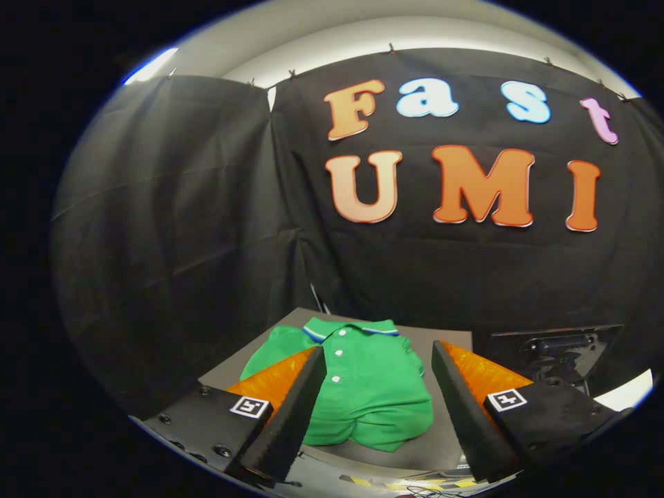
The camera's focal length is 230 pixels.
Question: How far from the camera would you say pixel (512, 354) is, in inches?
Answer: roughly 12 in

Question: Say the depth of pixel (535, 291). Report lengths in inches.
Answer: roughly 24 in

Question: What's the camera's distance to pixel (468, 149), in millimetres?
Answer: roughly 649 mm

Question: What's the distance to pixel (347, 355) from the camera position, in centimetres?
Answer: roughly 29 cm

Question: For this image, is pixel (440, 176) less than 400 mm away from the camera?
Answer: no

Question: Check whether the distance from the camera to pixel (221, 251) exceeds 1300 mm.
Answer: no

